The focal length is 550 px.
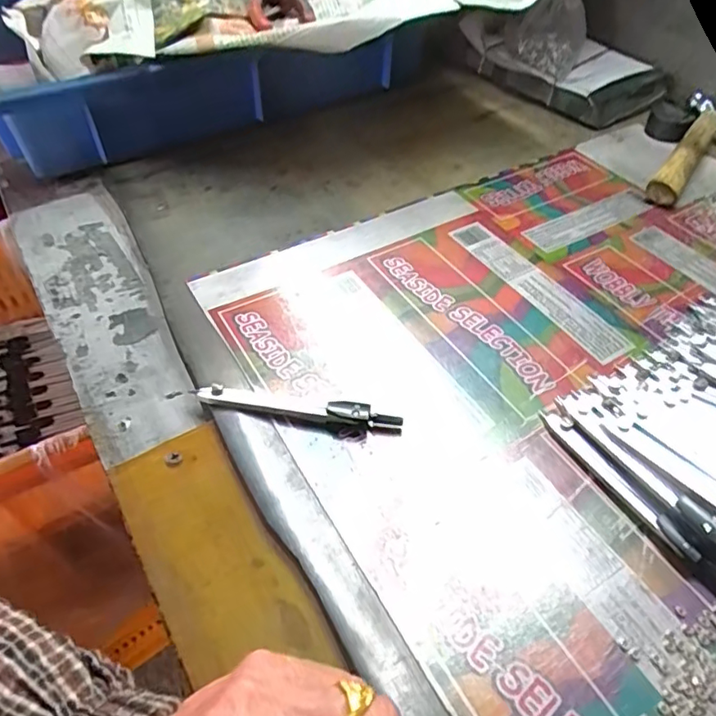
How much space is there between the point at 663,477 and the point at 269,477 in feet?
0.622

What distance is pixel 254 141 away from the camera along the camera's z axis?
0.531 m

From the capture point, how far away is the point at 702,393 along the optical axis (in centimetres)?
29.6

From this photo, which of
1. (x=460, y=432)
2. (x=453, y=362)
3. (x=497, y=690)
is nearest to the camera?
(x=497, y=690)

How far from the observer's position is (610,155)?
0.501 metres

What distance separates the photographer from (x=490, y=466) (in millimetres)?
286

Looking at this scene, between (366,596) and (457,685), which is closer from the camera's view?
(457,685)

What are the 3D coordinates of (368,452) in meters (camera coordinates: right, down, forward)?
(0.006, 0.050, 0.293)

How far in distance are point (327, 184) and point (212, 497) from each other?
0.293m

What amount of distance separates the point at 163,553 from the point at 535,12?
1.893 ft

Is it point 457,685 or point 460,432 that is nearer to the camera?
point 457,685

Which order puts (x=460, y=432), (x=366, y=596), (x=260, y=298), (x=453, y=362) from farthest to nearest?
1. (x=260, y=298)
2. (x=453, y=362)
3. (x=460, y=432)
4. (x=366, y=596)

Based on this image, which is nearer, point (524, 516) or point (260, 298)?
point (524, 516)

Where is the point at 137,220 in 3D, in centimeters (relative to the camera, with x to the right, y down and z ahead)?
(-17.3, -10.8, 43.8)

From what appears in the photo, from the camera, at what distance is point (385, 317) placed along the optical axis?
0.362 m

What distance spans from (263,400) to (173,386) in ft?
0.185

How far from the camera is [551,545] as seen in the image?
257mm

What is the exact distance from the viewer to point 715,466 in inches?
10.19

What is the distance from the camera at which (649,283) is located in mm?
381

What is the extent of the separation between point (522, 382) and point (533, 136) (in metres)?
0.301

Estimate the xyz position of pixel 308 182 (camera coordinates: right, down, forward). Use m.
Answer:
(-0.041, -0.148, 0.467)

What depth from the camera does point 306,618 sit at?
0.771 feet

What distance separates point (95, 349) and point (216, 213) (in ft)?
0.501
